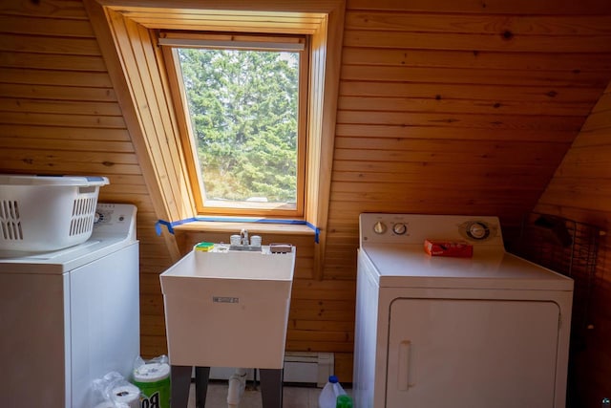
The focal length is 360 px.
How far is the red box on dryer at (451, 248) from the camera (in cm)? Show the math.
Edges: (423, 247), (473, 250)
Actual span ~ 24.6 cm
Span in pixels = sqrt((473 - 423)**2 + (250 - 247)**2) = 50 px
Depth = focal length * actual span / span in pixels = 360 * 24.6 / 50 = 177.1 cm
